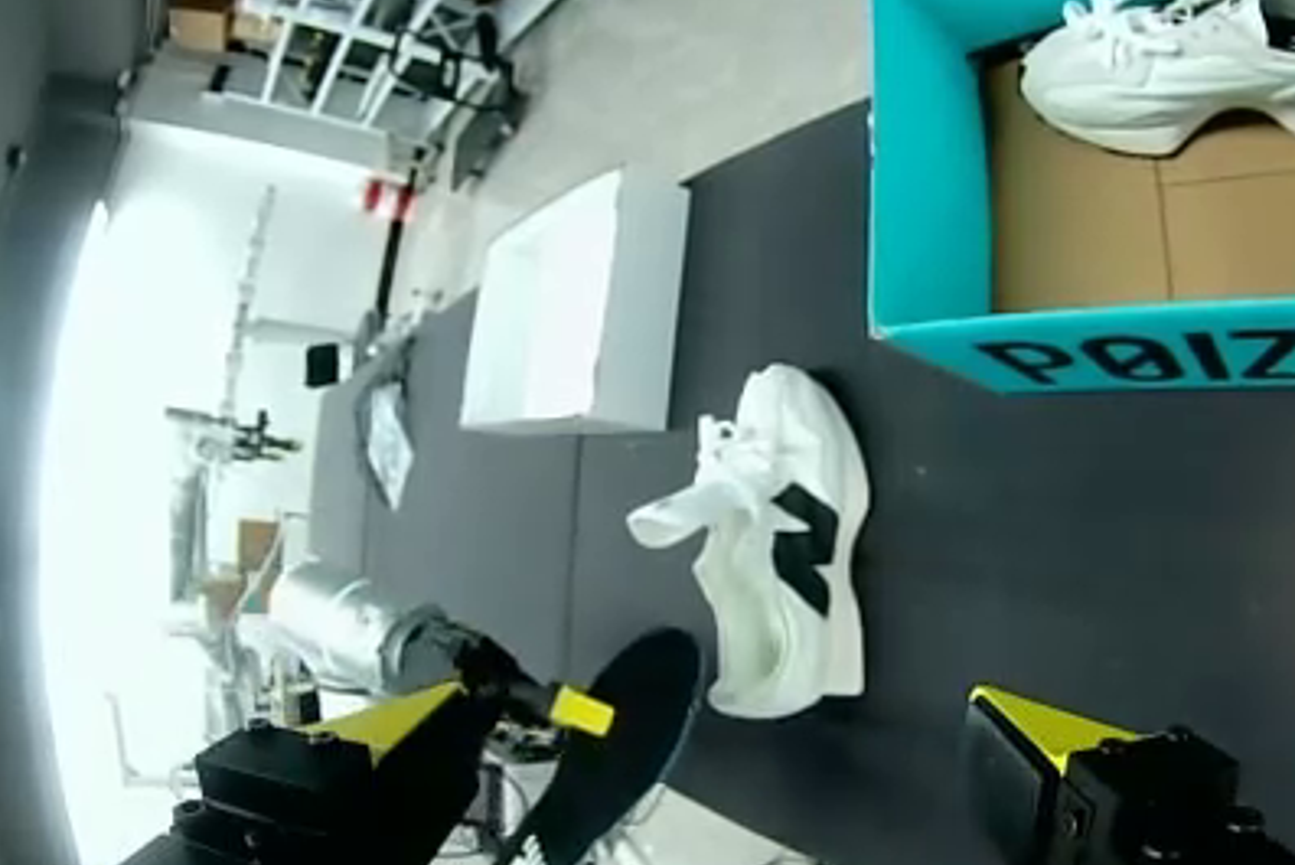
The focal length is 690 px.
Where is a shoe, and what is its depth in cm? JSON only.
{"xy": [768, 523], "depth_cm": 51.6}
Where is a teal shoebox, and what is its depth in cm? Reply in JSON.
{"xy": [1241, 341], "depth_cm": 26.1}
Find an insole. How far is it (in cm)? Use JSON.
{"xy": [592, 771], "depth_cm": 44.7}
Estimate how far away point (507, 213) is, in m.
3.198
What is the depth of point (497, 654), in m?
0.493
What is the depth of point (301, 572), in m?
0.584
